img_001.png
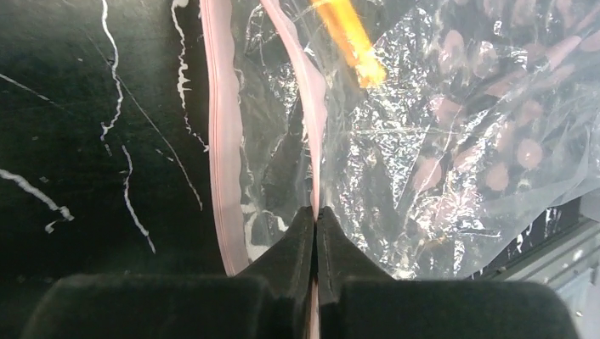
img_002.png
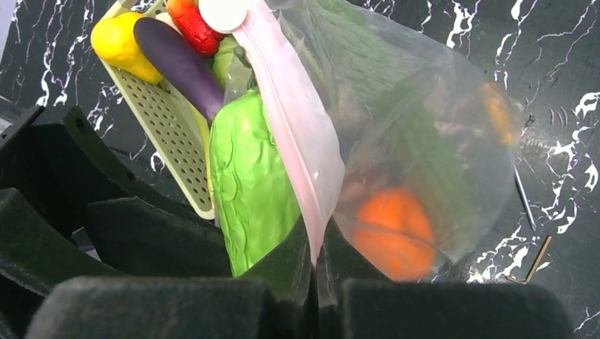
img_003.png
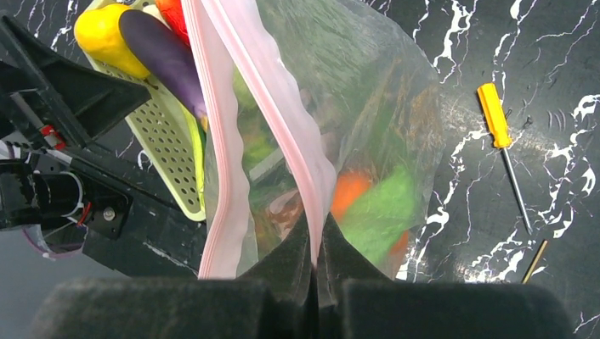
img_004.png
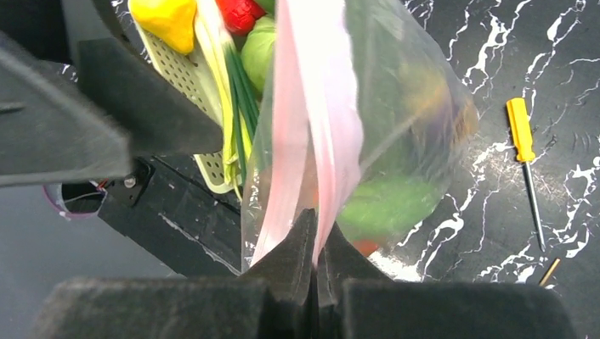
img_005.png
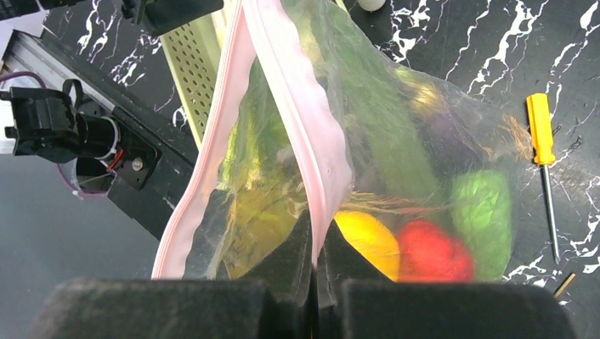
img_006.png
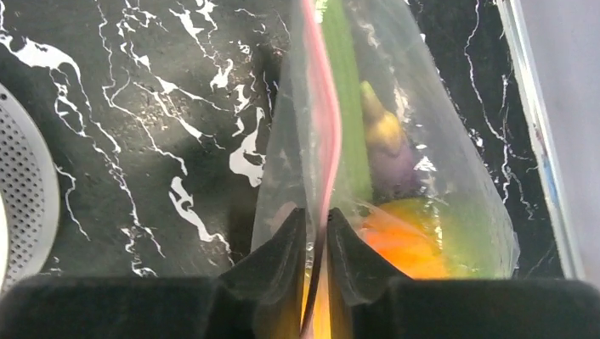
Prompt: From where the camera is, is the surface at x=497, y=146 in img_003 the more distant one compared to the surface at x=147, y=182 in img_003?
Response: No.

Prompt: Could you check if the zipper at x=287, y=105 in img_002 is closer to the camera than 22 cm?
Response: Yes.

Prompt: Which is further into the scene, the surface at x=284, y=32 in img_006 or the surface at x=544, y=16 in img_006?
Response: Out of the surface at x=284, y=32 in img_006 and the surface at x=544, y=16 in img_006, the one further from the camera is the surface at x=544, y=16 in img_006.

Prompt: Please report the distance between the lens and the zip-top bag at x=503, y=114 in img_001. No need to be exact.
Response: The distance from the camera to the zip-top bag at x=503, y=114 in img_001 comes out to 28 cm.

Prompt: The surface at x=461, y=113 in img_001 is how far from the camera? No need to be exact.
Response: Looking through the camera, the surface at x=461, y=113 in img_001 is about 26 cm away.

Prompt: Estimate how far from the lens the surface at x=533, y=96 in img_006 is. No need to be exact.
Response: The distance from the camera to the surface at x=533, y=96 in img_006 is 32 cm.

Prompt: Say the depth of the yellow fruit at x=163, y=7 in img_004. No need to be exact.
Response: The yellow fruit at x=163, y=7 in img_004 lies at roughly 44 cm from the camera.

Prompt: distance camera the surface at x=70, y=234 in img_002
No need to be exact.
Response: In camera coordinates, the surface at x=70, y=234 in img_002 has a depth of 16 cm.

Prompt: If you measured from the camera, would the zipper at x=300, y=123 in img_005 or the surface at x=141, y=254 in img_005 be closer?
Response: Weighing the zipper at x=300, y=123 in img_005 against the surface at x=141, y=254 in img_005 for camera distance, the nearer is the zipper at x=300, y=123 in img_005.

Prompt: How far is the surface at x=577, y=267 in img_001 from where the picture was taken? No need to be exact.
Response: The z-distance from the camera to the surface at x=577, y=267 in img_001 is 44 cm.

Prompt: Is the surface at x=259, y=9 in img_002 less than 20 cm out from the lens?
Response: Yes.

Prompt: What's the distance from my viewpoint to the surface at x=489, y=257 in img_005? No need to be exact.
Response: The camera sees the surface at x=489, y=257 in img_005 at a depth of 35 cm.

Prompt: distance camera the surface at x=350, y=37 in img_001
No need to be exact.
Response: The camera sees the surface at x=350, y=37 in img_001 at a depth of 19 cm.

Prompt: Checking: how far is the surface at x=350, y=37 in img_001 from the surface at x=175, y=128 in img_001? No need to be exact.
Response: The surface at x=350, y=37 in img_001 and the surface at x=175, y=128 in img_001 sit about 10 cm from each other.

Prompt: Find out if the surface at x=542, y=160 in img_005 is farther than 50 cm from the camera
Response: No.

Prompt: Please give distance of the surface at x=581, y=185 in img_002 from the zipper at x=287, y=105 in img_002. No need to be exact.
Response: Going straight from the surface at x=581, y=185 in img_002 to the zipper at x=287, y=105 in img_002 covers 39 cm.

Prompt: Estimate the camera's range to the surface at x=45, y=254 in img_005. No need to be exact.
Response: Along the camera's viewing axis, the surface at x=45, y=254 in img_005 is 64 cm out.

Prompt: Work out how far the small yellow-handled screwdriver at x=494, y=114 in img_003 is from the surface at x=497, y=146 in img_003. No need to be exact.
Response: The direct distance between the small yellow-handled screwdriver at x=494, y=114 in img_003 and the surface at x=497, y=146 in img_003 works out to 3 cm.

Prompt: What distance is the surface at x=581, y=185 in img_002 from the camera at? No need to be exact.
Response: The picture puts the surface at x=581, y=185 in img_002 at a depth of 36 cm.

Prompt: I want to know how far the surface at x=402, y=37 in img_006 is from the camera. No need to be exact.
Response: The camera is separated from the surface at x=402, y=37 in img_006 by 28 cm.

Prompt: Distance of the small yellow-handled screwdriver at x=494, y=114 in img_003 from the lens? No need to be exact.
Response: The small yellow-handled screwdriver at x=494, y=114 in img_003 appears at a camera distance of 37 cm.

